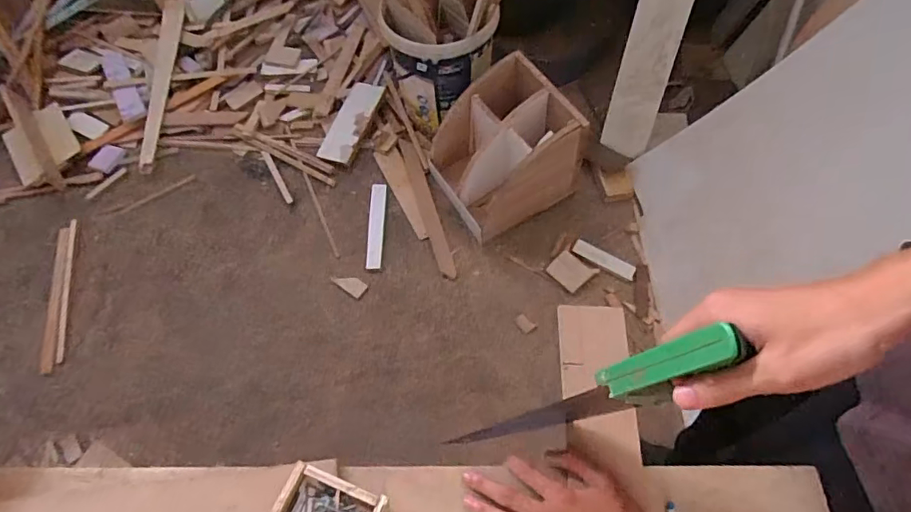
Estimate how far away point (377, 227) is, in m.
1.491
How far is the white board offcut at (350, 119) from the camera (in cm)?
160.8
